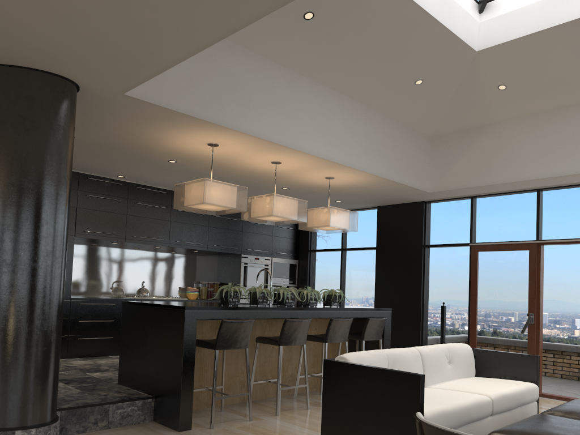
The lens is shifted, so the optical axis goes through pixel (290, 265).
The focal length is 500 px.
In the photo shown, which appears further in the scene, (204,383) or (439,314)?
(439,314)

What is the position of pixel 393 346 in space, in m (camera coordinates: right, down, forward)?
(1.67, 1.31, 8.06)

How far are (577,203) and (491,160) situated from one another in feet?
3.89

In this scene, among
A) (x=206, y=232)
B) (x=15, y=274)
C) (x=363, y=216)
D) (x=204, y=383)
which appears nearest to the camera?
(x=15, y=274)

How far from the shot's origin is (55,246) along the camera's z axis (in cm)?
363

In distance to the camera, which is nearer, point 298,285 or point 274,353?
point 274,353

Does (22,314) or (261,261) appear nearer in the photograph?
(22,314)

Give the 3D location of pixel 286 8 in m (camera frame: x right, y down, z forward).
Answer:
(-0.03, -2.27, 4.40)

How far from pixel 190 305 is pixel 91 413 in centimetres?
121

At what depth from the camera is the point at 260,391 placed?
566 centimetres

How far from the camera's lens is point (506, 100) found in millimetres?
6099

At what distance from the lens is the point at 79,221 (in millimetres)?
6765

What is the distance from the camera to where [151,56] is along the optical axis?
129 inches

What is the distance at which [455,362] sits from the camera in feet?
15.1

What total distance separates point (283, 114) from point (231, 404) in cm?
311

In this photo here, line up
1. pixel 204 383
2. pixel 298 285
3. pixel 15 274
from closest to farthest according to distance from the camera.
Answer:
pixel 15 274
pixel 204 383
pixel 298 285

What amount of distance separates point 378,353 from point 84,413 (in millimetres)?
2455

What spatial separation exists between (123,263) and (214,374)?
4.12 m

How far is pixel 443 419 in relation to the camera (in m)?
3.25

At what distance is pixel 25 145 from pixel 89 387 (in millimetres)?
2458

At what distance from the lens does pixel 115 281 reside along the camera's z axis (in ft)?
25.7

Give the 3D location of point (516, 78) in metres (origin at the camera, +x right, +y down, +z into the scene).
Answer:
(2.58, -2.13, 5.70)

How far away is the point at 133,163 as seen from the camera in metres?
6.21
